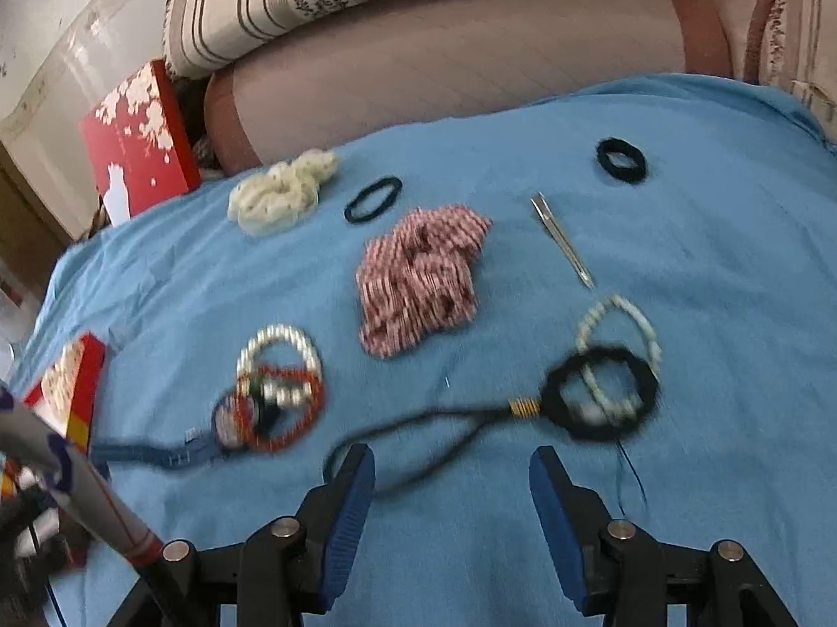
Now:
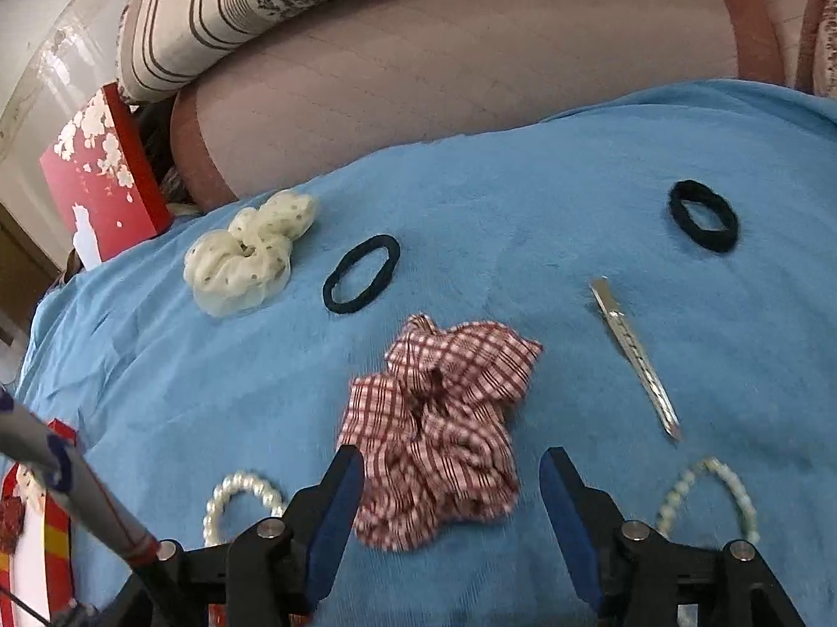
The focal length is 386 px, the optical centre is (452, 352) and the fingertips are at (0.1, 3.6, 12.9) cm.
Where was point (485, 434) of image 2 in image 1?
[454, 264]
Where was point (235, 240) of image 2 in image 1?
[273, 181]
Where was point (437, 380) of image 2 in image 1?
[424, 235]
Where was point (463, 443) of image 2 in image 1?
[440, 267]
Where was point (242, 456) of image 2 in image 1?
[275, 316]
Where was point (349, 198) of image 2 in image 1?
[362, 159]
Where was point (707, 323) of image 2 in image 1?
[618, 221]
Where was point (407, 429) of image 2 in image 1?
[403, 264]
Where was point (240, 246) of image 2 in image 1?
[278, 184]
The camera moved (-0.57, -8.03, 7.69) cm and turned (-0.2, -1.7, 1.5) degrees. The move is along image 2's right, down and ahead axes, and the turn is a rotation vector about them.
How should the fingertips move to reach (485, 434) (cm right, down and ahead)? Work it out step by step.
In image 1: (454, 264)
Lens distortion: small
With the camera's turn undone = (454, 264) rotated by (0.2, 1.7, -1.5) degrees = (463, 262)
Shift in y = 262 − 434 = -172 px
Pixels from centre = 262 − 352 = -90 px
Depth = (focal length × move down − pixels from centre × move ahead) / shift = (386 × (-8.03) − (-90) × 7.69) / (-172) = (-3099.58 − (-692.1)) / (-172) = -2407.48 / (-172) = 14.0 cm
Right of the camera = (x − centre x) × depth / focal length = (485 − 452) × 14.0 / 386 = 1.2 cm
Down from the camera = (y − centre y) × depth / focal length = (434 − 352) × 14.0 / 386 = 3.0 cm
From the fingertips = (right, down, depth) − fingertips = (1.2, 3.0, 14.0) − (0.1, 3.6, 12.9) = (1.1, -0.6, 1.1) cm
Is that point where the fingertips would close? maybe
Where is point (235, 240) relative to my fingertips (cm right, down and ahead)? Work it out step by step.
In image 1: (273, 181)
Lens distortion: too large to triangulate
Depth by eye ≈ 24.9 cm
Right of the camera ≈ -16.5 cm
Down from the camera ≈ -8.5 cm
From the fingertips = (right, down, depth) − fingertips = (-16.5, -8.5, 24.9) − (0.1, 3.6, 12.9) = (-16.6, -12.1, 12.0) cm
Is that point where the fingertips would close? no
